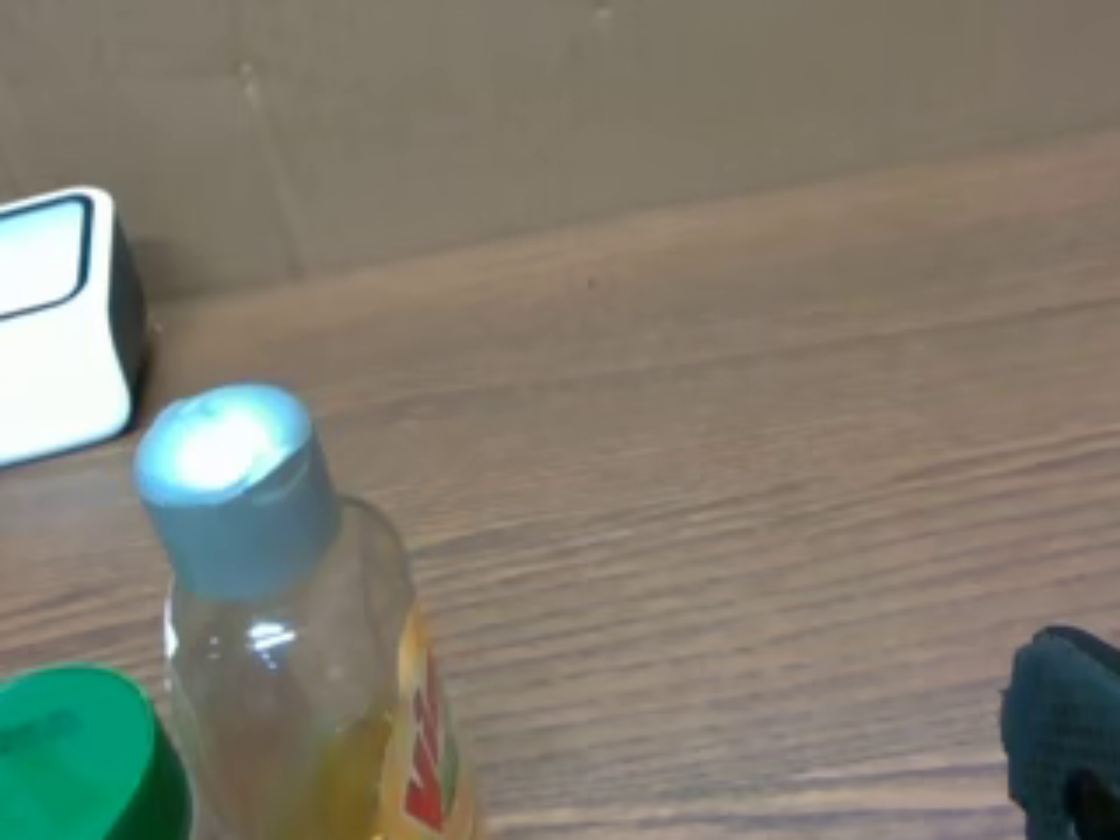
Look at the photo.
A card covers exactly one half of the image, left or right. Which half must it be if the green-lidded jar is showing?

right

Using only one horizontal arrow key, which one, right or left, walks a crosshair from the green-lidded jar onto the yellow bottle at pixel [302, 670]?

right

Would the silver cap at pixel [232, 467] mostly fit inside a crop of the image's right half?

no

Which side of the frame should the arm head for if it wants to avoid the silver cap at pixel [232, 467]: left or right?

right

